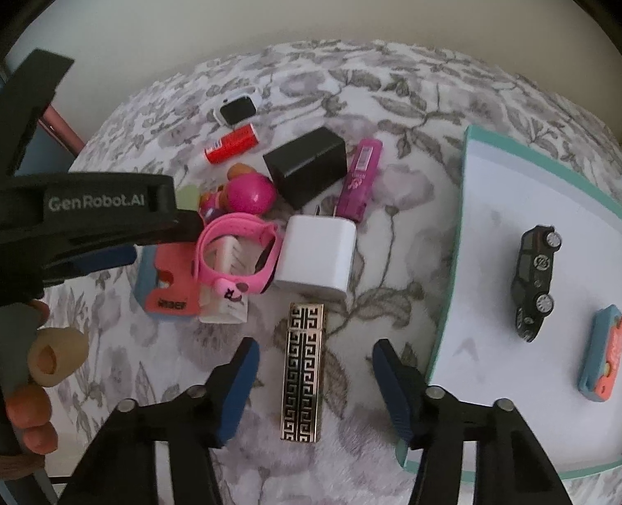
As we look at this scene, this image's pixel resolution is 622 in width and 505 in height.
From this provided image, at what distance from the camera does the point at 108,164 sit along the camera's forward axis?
1.114 feet

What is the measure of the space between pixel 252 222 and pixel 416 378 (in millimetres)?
133

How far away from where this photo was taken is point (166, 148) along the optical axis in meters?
0.281

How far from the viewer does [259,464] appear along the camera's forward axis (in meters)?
0.116

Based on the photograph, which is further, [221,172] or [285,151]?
[221,172]

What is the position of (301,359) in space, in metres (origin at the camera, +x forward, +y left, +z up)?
(0.129, 0.005, -0.058)

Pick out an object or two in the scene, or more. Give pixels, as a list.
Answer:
- teal-rimmed tray (465, 216)

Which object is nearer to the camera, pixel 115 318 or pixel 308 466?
pixel 308 466

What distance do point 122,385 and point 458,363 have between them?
266 mm

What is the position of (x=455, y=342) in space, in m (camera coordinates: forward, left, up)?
(0.124, -0.085, -0.051)

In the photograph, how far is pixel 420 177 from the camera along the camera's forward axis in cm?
17.8

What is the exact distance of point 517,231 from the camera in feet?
0.460

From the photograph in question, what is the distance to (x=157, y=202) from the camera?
8.0 centimetres

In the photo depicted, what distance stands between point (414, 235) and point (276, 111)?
0.205 m

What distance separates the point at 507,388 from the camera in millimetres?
102

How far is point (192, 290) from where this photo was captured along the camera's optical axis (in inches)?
4.95

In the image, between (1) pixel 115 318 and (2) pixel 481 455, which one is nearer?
(2) pixel 481 455

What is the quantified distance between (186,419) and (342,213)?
5.76 inches
